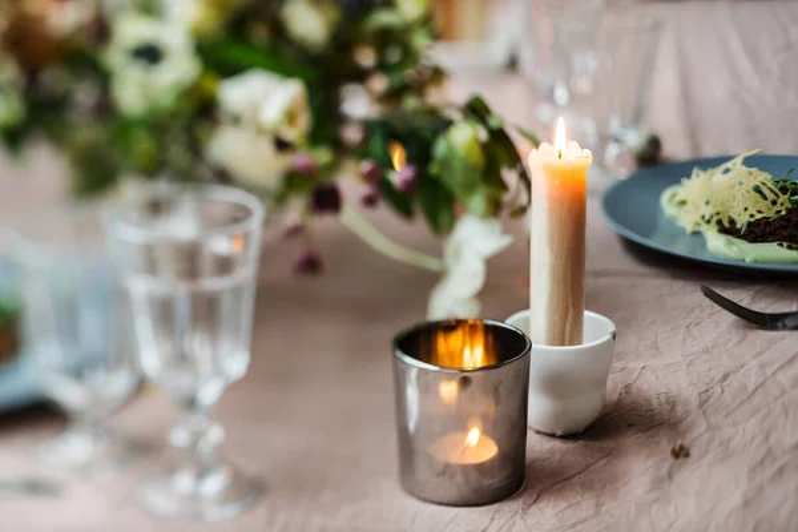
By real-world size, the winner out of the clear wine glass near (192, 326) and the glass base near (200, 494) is the clear wine glass.
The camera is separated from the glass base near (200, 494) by 77 cm.
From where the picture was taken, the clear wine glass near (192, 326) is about 73 cm away.
